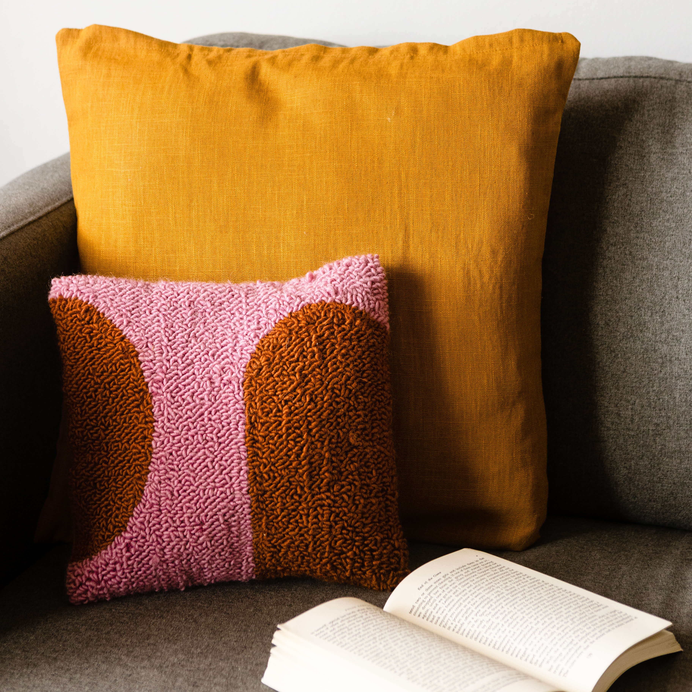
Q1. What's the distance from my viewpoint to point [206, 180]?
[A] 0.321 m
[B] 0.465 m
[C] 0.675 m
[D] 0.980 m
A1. D

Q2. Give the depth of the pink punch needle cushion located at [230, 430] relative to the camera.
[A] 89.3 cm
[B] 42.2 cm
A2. A

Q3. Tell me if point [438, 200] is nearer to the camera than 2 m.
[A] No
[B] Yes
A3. B

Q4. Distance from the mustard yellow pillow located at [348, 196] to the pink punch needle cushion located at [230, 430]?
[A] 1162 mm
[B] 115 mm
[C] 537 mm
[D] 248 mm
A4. D

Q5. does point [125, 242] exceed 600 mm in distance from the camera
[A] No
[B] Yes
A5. B

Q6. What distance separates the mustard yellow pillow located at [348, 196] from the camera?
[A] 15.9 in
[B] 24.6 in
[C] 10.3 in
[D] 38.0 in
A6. D

